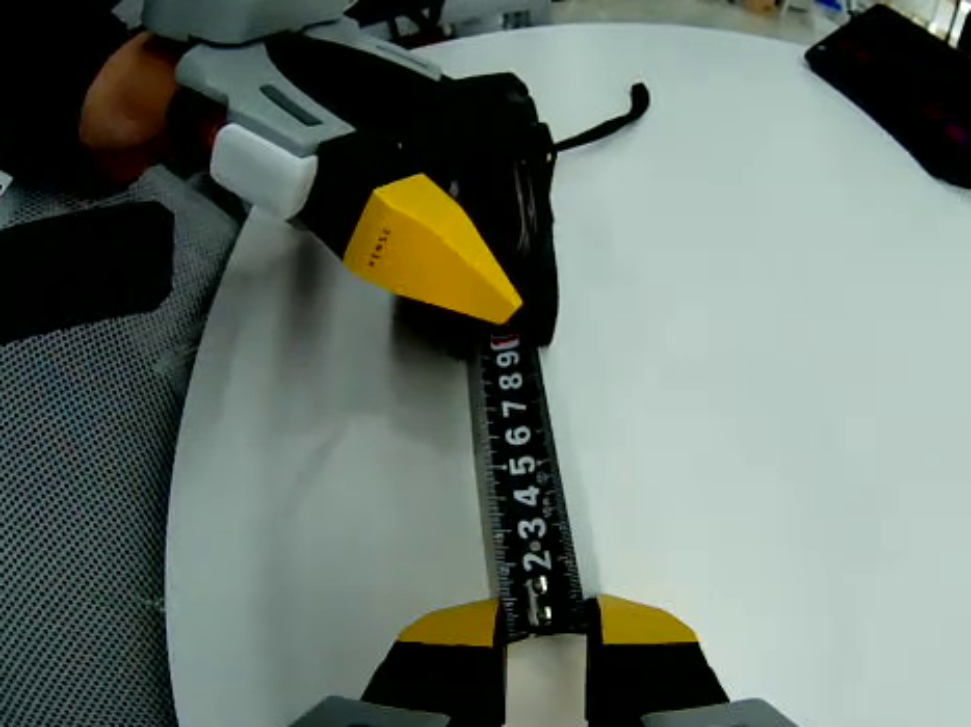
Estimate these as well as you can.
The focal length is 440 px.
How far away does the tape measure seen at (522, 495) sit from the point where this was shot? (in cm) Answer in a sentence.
Seen from the camera, the tape measure seen at (522, 495) lies at a depth of 11.9 centimeters.
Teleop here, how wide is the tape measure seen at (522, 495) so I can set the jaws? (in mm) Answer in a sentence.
A grasp on the tape measure seen at (522, 495) requires a jaw opening of about 23 millimeters.
